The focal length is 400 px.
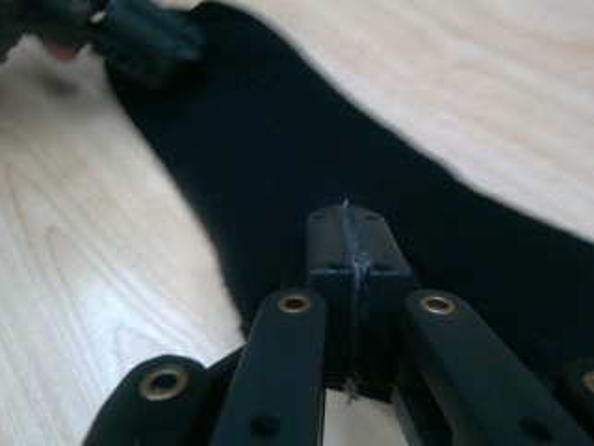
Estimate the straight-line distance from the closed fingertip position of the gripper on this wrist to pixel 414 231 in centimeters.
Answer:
3.8

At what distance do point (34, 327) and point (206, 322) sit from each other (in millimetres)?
67

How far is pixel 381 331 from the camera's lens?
8.0cm

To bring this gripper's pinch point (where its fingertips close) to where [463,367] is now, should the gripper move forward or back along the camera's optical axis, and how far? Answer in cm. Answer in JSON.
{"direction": "back", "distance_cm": 5.6}

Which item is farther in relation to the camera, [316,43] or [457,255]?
[316,43]

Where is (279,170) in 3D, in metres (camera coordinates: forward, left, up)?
(0.166, 0.007, 0.022)

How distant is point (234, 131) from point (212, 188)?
30 millimetres

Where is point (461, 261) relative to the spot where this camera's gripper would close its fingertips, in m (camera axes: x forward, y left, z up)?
(0.011, -0.040, -0.005)

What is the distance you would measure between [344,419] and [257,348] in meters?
0.06

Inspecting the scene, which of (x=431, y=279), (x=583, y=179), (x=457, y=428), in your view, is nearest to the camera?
(x=457, y=428)

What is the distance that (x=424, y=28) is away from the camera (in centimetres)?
19.4

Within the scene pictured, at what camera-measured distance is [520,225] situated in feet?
0.42

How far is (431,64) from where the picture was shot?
18.2cm

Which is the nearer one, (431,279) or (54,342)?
(431,279)

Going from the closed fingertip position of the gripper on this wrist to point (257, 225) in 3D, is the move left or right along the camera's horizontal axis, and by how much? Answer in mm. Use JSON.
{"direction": "left", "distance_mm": 25}

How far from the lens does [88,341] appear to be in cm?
14.6

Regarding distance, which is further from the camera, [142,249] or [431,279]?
[142,249]

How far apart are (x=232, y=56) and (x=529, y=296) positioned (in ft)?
0.54

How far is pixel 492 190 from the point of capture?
14.7 centimetres

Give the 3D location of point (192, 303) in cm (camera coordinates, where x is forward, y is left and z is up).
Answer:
(14.6, 3.8, -2.9)

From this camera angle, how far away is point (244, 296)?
13.8cm

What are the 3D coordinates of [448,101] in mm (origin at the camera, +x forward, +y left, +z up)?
(171, -65, 52)

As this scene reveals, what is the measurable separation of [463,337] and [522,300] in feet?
0.19

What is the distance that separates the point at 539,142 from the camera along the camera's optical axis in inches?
6.11

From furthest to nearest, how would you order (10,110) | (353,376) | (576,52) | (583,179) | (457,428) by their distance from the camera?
1. (10,110)
2. (576,52)
3. (583,179)
4. (353,376)
5. (457,428)

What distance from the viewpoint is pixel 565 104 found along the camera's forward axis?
0.529ft

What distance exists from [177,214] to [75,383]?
0.07m
